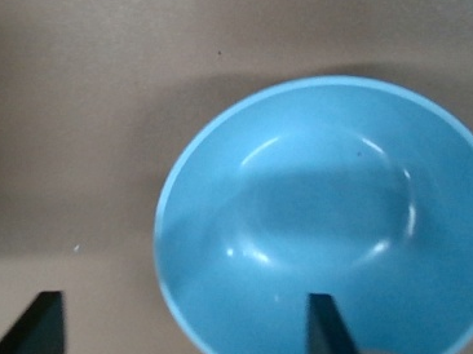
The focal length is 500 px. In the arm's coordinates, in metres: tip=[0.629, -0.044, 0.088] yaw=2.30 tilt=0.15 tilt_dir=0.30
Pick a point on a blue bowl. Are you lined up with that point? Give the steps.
Blue bowl: pixel (339, 186)
Where the gripper would land: (196, 275)
Offset right in the picture ~ 0.061 m
Offset up in the picture ~ 0.027 m
Picture right, in the arm's axes = (cos(yaw), sin(yaw)) = (cos(2.30), sin(2.30)) = (-0.666, 0.746)
Picture up, in the arm's axes = (-sin(yaw), cos(yaw)) = (-0.746, -0.666)
Move = offset right * picture right + offset up * picture up = 0.061 * (-0.666, 0.746) + 0.027 * (-0.746, -0.666) = (-0.061, 0.028) m
Target = tip + move = (0.629, -0.044) + (-0.061, 0.028) = (0.568, -0.016) m
Distance to move = sqrt((-0.061)**2 + 0.028**2) = 0.067 m
Lined up (within 0.02 m)? 0.067 >= 0.02, so no
